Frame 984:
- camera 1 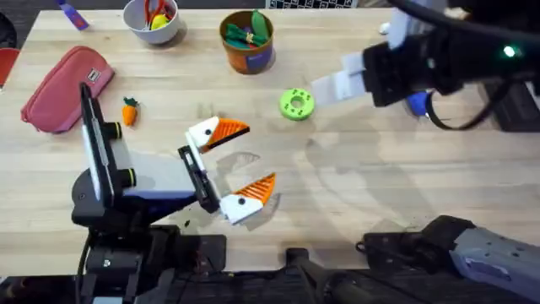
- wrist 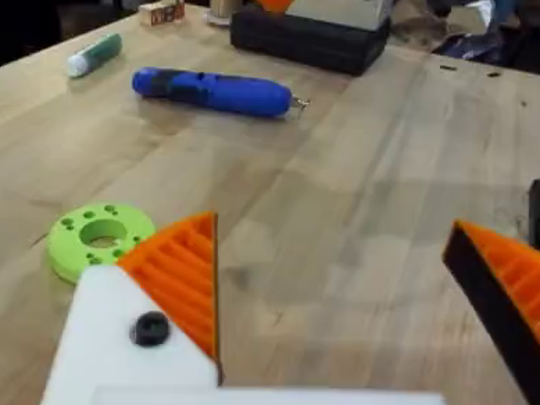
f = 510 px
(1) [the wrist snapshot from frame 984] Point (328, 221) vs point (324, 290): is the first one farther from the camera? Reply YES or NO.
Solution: YES
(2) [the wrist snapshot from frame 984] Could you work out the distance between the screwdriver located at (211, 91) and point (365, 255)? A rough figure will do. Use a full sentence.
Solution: In the real scene, the screwdriver located at (211, 91) and point (365, 255) are separated by 12 inches, point to point.
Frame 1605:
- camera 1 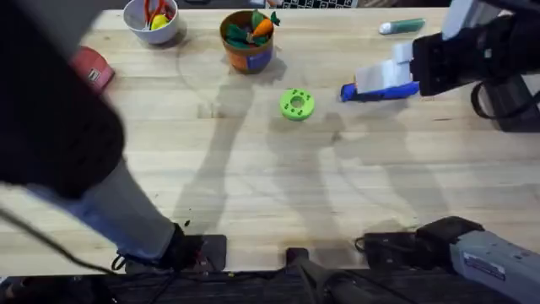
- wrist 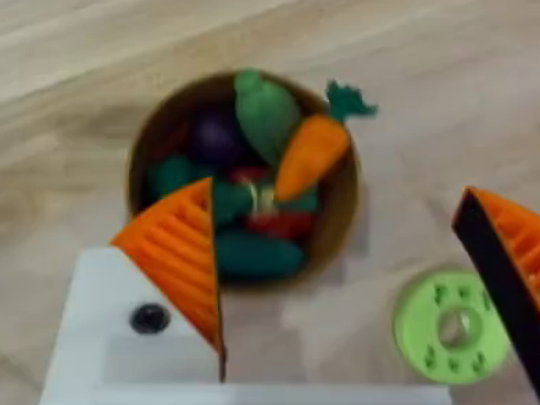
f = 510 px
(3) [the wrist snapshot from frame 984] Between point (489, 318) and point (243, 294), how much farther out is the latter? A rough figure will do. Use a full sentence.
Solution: Along the optical axis, point (243, 294) is offset behind point (489, 318) by 8 inches.
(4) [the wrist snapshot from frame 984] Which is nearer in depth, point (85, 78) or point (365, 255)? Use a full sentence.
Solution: Of point (85, 78) and point (365, 255), nearest the camera position is point (365, 255).
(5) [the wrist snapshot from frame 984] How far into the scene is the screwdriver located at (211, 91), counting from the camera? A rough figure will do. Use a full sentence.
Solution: The screwdriver located at (211, 91) is at a depth of 25 inches.
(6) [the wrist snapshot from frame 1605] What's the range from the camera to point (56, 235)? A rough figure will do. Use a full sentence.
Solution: Point (56, 235) sits 15 inches from the camera.
